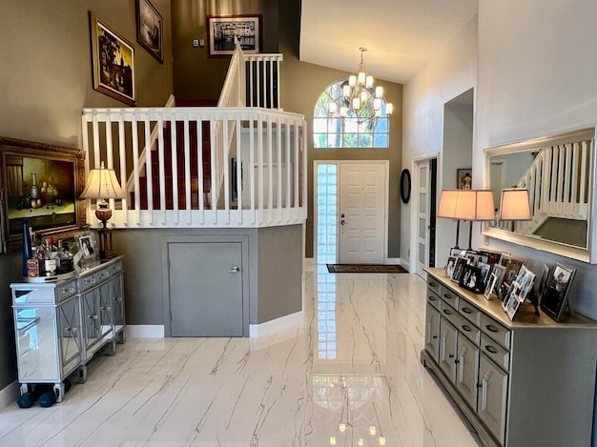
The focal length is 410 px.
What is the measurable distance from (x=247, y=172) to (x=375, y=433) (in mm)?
2730

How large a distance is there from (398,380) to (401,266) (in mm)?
4749

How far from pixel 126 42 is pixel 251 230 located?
293cm

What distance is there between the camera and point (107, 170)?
3763 mm

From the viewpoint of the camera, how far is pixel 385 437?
259cm

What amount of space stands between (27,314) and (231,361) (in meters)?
1.68

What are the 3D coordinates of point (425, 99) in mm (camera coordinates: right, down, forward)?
(2007, -1955, 6445)

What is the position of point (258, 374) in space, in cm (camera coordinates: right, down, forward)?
(-34, 128, 347)

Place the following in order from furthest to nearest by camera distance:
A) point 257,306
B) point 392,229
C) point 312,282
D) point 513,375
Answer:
point 392,229 > point 312,282 > point 257,306 > point 513,375

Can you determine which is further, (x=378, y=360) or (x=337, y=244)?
(x=337, y=244)

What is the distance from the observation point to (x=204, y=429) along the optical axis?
2678 mm

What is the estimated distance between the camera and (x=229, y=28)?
7.30 m

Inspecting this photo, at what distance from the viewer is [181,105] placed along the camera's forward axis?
6.72m

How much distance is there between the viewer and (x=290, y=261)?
15.3 ft

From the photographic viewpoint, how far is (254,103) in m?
6.75

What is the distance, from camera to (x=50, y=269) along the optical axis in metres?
3.00

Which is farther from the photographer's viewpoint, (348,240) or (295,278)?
(348,240)

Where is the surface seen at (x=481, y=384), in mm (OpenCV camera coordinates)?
(1122, 991, 2521)

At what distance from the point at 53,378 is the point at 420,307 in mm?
4159

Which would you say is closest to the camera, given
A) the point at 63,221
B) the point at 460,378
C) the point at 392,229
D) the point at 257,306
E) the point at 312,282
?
the point at 460,378

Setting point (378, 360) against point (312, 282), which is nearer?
point (378, 360)

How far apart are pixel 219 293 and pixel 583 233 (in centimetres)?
322

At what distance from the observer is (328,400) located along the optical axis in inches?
119
